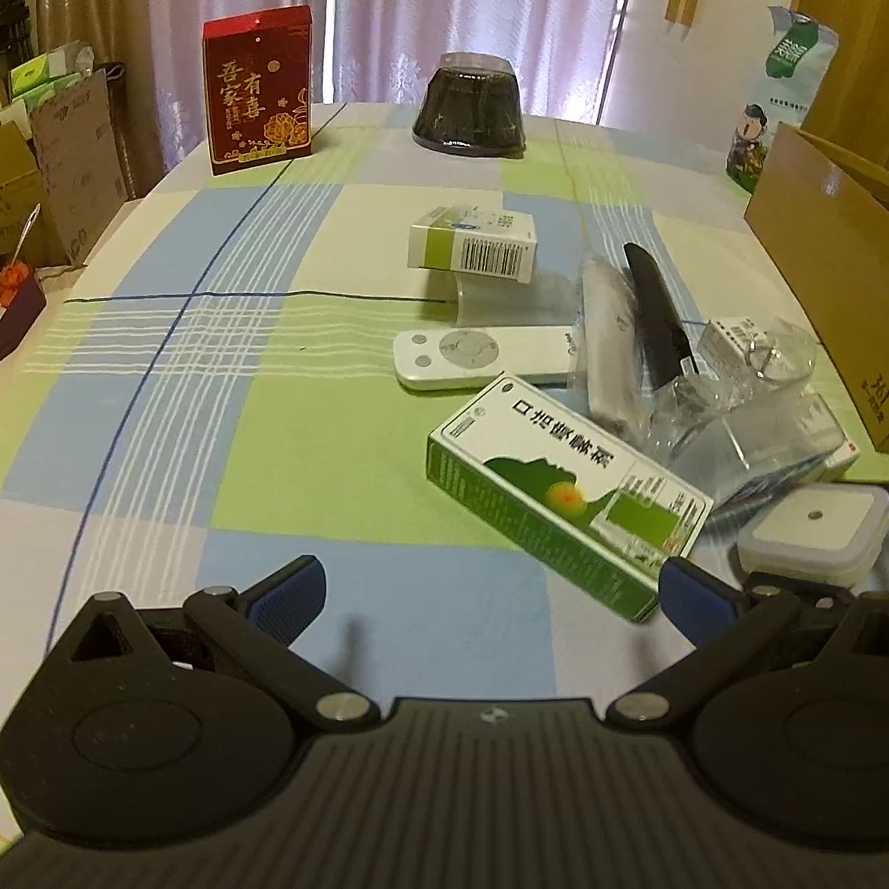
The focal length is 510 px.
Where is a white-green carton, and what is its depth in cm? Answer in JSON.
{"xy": [541, 473], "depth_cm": 20.1}
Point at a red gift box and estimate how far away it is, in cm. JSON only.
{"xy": [256, 57], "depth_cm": 33.1}
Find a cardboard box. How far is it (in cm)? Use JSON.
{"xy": [883, 319], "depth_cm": 27.7}
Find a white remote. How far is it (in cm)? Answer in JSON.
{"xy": [461, 356], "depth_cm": 26.3}
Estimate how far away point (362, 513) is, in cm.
21.3
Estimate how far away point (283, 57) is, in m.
0.346
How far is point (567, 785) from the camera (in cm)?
4.6
